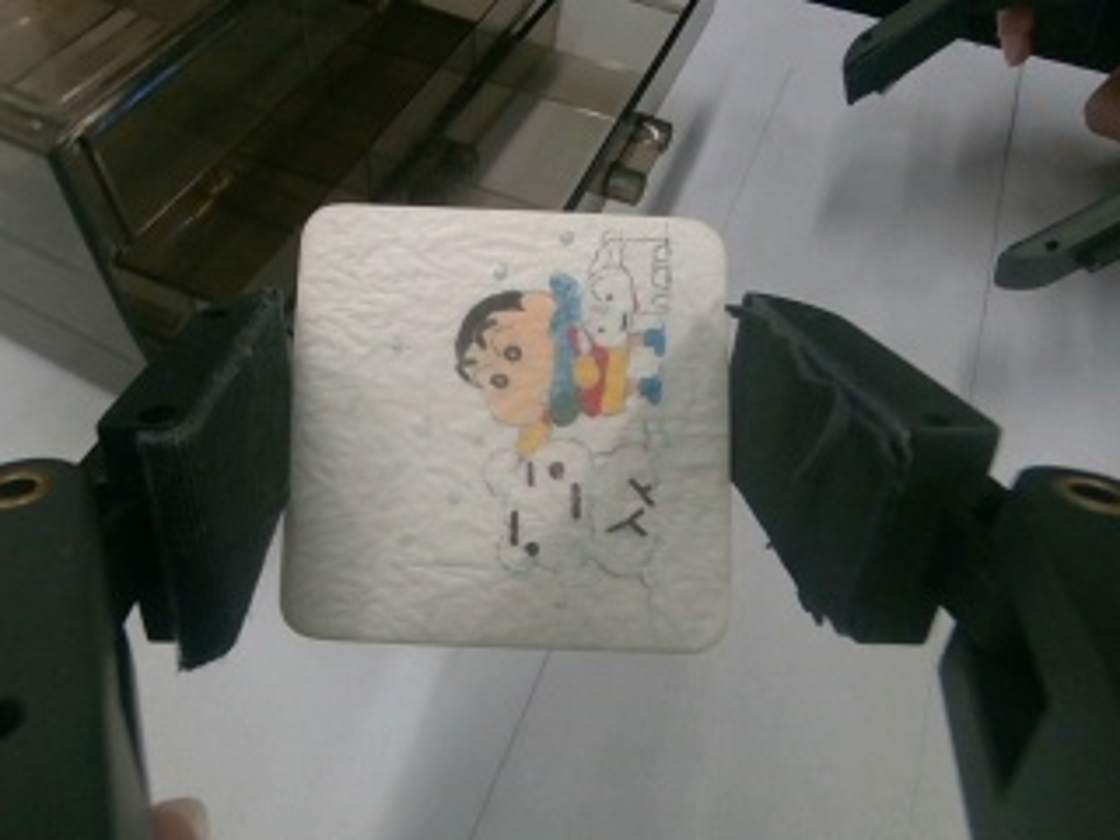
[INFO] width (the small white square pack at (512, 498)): 5cm
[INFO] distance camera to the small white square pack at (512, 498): 9cm
